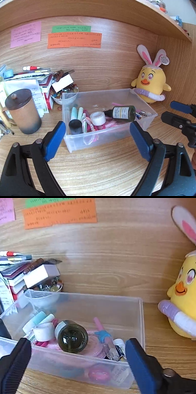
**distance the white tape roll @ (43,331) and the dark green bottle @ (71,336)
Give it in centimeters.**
7.7 cm

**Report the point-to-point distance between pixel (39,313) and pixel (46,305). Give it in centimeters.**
2.6 cm

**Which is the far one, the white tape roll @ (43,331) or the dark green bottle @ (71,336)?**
the white tape roll

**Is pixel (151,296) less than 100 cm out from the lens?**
yes

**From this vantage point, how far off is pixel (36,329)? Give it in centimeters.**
25.2 cm

